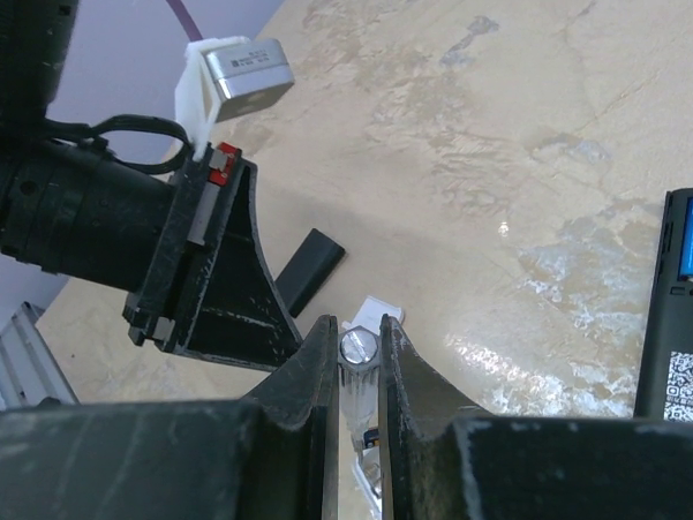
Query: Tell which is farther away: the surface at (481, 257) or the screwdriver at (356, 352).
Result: The surface at (481, 257)
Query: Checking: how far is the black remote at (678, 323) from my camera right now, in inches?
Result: 7.3 in
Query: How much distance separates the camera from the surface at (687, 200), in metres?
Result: 0.212 m
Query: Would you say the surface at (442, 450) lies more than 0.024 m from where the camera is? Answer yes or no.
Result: Yes
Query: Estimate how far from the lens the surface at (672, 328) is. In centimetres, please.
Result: 18.6 cm
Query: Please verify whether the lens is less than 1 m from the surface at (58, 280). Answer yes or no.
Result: Yes
